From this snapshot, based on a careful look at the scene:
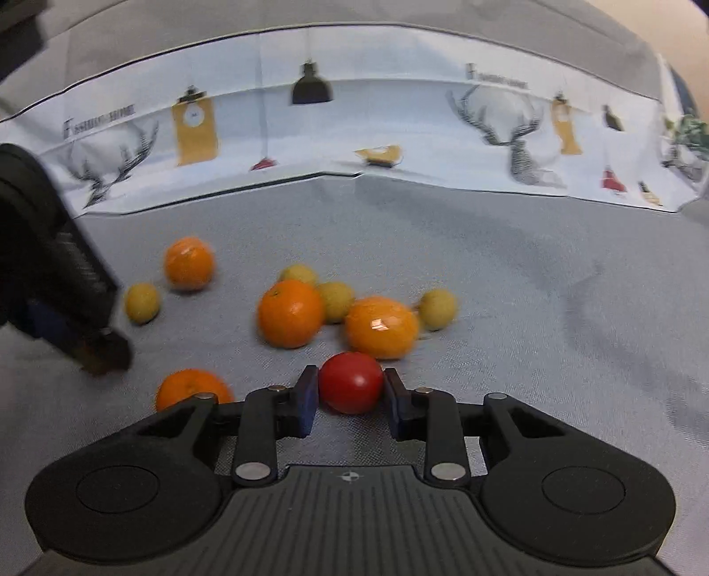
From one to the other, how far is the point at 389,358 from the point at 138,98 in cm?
46.6

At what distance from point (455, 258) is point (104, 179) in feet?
1.585

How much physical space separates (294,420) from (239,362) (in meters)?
0.086

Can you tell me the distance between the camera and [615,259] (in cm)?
25.4

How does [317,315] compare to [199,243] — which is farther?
[199,243]

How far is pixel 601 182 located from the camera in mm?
441

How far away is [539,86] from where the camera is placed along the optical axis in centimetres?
40.6

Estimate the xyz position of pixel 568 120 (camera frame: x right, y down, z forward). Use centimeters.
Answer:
(38.2, -31.2, 43.2)

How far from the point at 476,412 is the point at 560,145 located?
1.813 ft

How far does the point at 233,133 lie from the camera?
387 mm

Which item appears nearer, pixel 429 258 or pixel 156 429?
pixel 156 429

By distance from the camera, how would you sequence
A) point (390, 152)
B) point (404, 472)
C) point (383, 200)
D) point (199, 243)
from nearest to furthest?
point (404, 472) < point (199, 243) < point (383, 200) < point (390, 152)

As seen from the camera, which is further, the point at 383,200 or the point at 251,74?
the point at 251,74

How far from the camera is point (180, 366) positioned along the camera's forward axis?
16.1 centimetres

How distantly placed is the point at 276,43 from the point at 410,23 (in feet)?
0.619

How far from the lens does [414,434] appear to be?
0.092 metres

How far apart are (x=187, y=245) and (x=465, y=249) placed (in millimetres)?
207

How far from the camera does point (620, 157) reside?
452mm

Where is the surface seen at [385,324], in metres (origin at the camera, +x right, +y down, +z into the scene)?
(0.017, 0.013, 0.163)

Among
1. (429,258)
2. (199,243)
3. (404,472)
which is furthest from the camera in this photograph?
(429,258)

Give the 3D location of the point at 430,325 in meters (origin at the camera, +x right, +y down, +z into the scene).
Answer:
(0.044, 0.016, 0.184)

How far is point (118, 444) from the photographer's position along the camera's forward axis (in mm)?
55

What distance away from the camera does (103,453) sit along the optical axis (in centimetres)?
5.0
